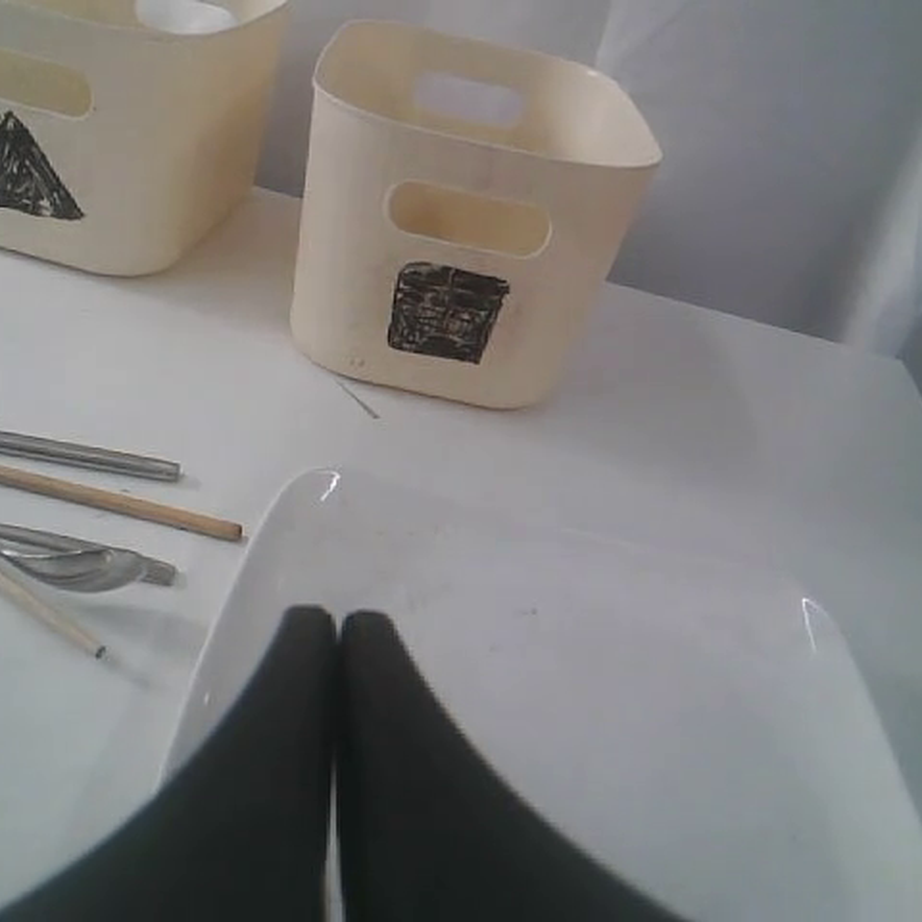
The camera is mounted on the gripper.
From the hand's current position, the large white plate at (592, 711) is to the right.
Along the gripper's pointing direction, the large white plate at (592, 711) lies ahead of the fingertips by 19 centimeters.
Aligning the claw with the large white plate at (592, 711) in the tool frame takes 10 centimeters right and 15 centimeters down.
